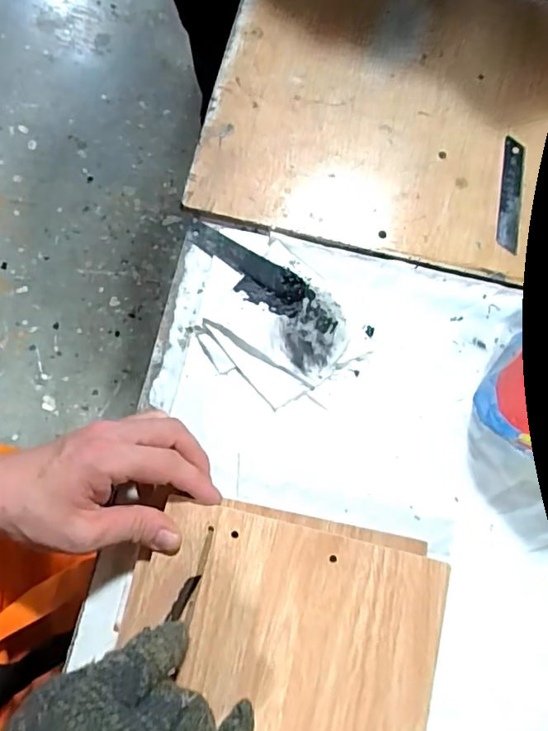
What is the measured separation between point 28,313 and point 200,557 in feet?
3.487

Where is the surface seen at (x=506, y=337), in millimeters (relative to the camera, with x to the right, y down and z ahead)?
(174, -21, 409)

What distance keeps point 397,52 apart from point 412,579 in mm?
410

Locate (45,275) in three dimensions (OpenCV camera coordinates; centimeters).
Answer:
(-52.7, -20.7, 125.9)

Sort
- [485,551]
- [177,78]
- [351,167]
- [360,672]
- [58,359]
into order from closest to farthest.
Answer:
[360,672] → [485,551] → [351,167] → [58,359] → [177,78]

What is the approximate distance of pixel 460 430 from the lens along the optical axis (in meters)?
0.397

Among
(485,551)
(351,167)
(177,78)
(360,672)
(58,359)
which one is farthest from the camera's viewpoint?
(177,78)

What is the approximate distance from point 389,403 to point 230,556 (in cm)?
15.4

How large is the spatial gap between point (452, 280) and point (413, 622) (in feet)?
0.789

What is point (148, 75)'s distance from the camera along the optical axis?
132.4cm

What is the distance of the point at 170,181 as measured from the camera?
129.4cm

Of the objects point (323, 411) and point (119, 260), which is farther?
point (119, 260)

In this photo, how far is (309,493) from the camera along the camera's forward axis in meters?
0.381

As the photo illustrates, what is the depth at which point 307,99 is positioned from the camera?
0.443 metres

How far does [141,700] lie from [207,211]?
12.65 inches

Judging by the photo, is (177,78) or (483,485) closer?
(483,485)

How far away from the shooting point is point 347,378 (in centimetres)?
39.7

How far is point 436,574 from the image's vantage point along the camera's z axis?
0.344 metres

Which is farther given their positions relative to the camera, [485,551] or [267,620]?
[485,551]

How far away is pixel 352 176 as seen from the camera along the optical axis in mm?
429

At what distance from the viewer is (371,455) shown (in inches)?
15.40

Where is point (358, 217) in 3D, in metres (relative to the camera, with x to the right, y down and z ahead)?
(0.066, -0.115, 0.424)

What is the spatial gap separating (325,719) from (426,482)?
16.2cm
